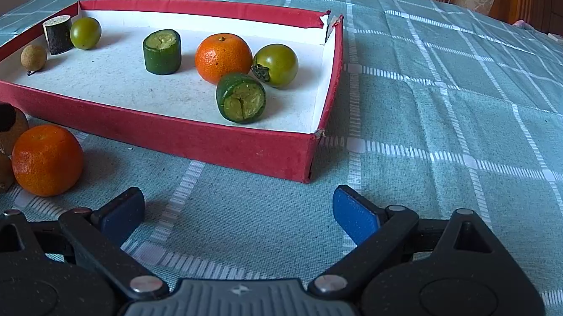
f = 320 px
In a depth map where nearer surfaces are rendered brighter, which of the green tomato at <276, 61> or the orange fruit at <47, 156> would appear darker?
the green tomato
To focus on the green tomato at <276, 61> instead of the orange fruit at <47, 156>, should a photographer set the lens nearer or farther?
farther
In 'from the camera, the green tomato at <276, 61> is on the ___ of the orange fruit at <47, 156>', which option is incorrect, right or left?
left
If the picture were flipped upside down, would the orange fruit at <47, 156> be below the green tomato at <276, 61>?
no
To centre the orange fruit at <47, 156> in view, should the wrist camera pan right or left?
left
